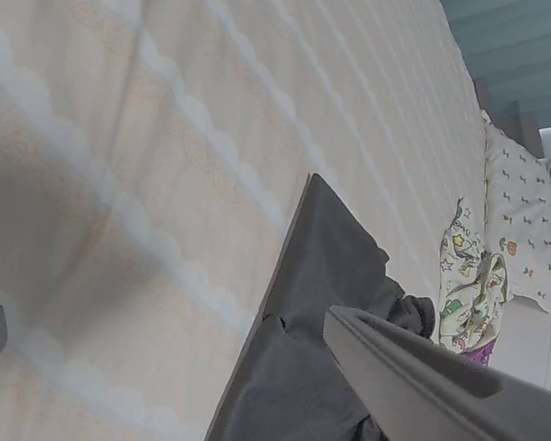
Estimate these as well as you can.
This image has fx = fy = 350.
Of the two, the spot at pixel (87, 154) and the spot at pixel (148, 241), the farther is the spot at pixel (148, 241).
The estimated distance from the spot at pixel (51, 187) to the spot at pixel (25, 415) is 0.104 m.
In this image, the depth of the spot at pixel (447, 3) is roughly 1.356 m.
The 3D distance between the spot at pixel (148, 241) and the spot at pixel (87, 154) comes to 0.055 m.
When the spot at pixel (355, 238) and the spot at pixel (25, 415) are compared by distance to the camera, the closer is the spot at pixel (25, 415).
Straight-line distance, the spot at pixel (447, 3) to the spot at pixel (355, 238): 1.574 m.
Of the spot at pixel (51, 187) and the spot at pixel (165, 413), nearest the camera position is the spot at pixel (51, 187).
